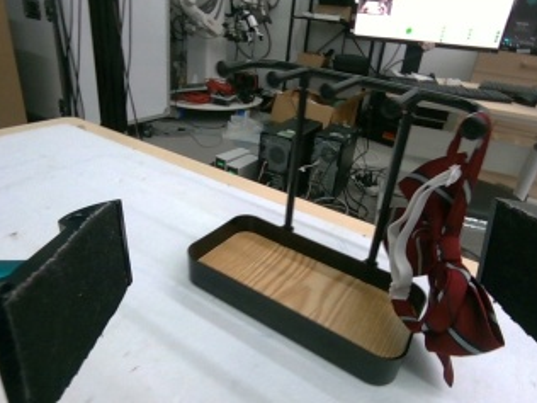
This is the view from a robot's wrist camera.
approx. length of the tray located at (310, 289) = 0.201 metres.
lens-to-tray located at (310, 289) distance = 0.332 metres.
